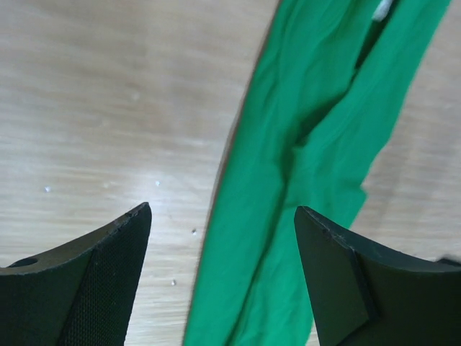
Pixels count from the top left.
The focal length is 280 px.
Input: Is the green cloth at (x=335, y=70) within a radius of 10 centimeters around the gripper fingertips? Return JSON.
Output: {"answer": false}
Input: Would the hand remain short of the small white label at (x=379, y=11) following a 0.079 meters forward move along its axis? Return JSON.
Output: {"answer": true}
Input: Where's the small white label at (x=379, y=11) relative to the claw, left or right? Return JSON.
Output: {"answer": "right"}
